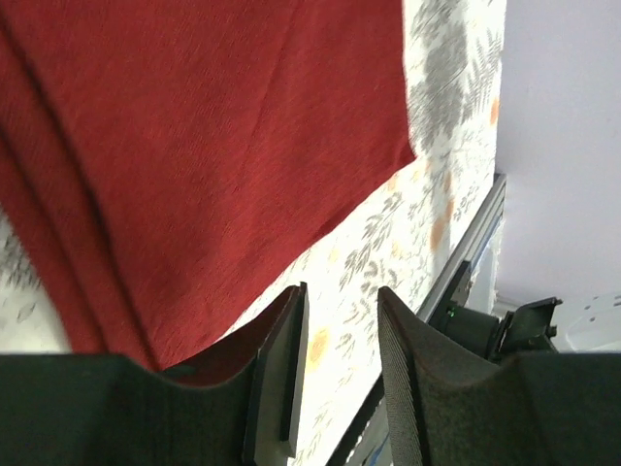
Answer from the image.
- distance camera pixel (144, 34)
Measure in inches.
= 5.4
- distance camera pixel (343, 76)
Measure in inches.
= 9.2
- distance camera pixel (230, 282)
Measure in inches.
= 7.7
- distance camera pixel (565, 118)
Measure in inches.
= 22.8
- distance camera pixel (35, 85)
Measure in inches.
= 4.6
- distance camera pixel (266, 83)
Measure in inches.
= 7.3
